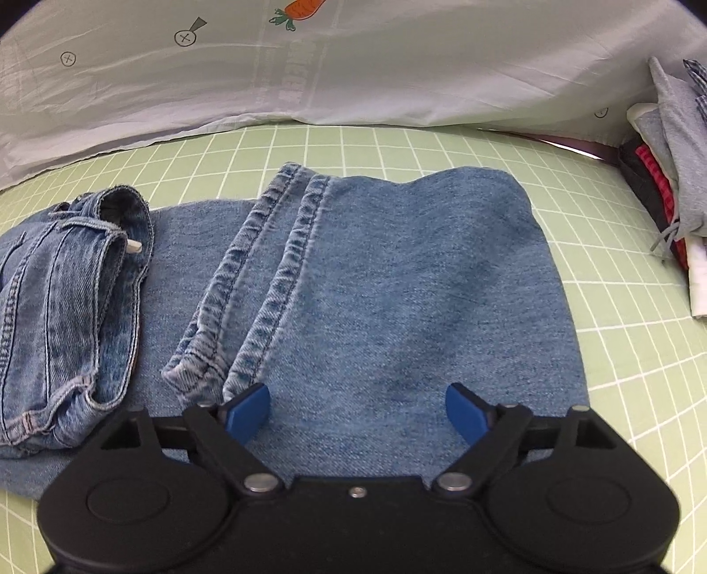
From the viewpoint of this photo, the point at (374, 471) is 13.0cm away.
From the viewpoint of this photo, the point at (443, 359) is 16.9cm away.
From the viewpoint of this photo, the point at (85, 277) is 14.0cm away.
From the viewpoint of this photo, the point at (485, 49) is 26.7cm away.
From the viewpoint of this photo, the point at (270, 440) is 13.7cm away.
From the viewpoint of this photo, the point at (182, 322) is 17.5cm away.
